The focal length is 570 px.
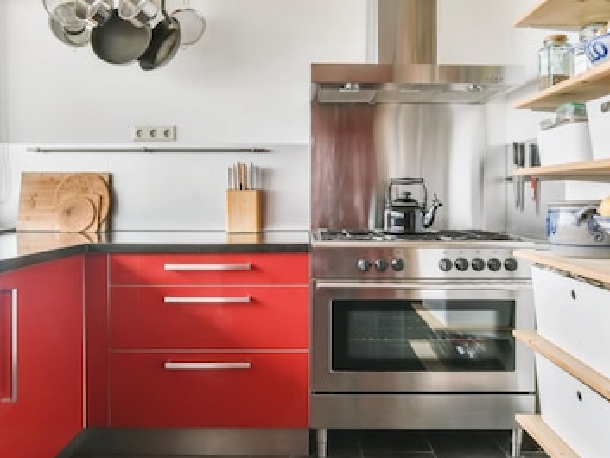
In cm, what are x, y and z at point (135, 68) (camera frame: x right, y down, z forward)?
(-88, -84, 289)

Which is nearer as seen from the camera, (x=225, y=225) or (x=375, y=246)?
(x=375, y=246)

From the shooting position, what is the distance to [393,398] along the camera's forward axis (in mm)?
2396

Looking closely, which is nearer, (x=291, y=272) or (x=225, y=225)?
(x=291, y=272)

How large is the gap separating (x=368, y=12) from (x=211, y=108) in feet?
3.02

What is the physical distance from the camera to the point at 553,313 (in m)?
1.49

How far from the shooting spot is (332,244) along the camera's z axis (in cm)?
231

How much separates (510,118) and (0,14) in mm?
2673

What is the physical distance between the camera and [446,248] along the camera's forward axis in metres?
2.36

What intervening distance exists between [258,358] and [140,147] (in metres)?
1.27

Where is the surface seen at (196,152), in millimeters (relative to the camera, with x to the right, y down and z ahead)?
(-566, -395, 2918)

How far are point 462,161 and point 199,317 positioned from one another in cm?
156

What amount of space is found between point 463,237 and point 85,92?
201 centimetres

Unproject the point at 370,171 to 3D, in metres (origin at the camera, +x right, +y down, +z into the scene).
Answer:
(0.33, -0.29, 2.93)

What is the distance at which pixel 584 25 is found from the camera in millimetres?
1619

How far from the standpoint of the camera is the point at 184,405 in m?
2.32

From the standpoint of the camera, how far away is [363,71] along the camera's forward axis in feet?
8.15

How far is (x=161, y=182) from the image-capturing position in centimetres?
291

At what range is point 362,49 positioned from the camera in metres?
2.95

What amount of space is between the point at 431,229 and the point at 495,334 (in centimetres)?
68

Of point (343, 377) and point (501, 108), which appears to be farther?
point (501, 108)
